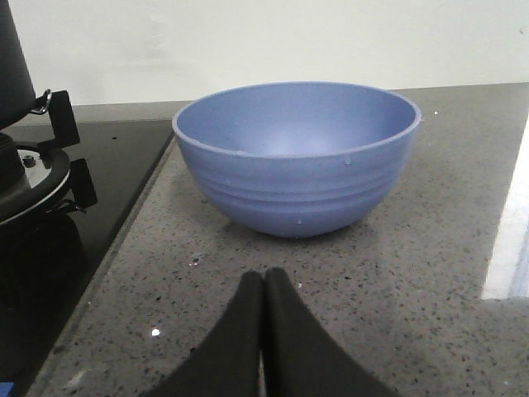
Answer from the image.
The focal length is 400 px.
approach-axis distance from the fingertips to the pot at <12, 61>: 7.9 in
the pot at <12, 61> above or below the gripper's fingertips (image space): Above
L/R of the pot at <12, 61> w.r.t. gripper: Left
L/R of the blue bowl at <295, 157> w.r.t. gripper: Right
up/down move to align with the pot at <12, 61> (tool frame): 2.2 in up
